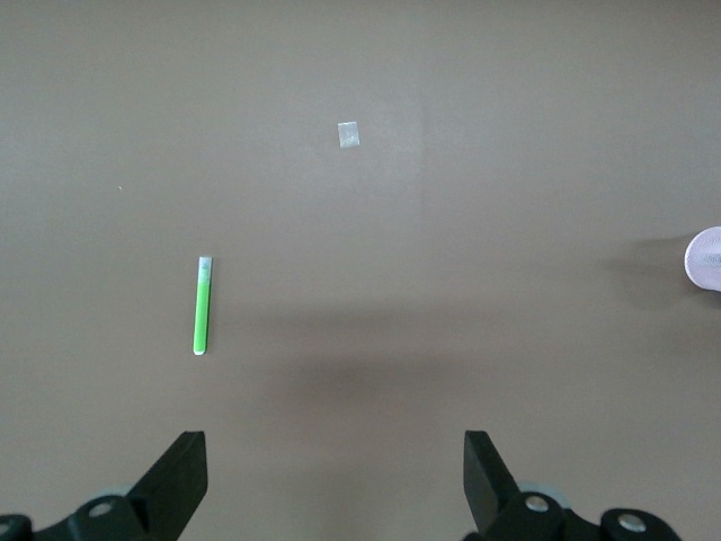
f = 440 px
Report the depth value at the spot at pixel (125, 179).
~56.4 cm.
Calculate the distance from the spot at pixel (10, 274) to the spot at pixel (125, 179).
~20.9 cm.
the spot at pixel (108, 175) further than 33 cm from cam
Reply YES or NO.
YES.
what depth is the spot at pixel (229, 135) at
~55.3 cm.
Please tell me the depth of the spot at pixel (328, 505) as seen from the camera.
~61.7 cm.
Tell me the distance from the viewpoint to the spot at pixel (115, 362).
~59.8 cm.
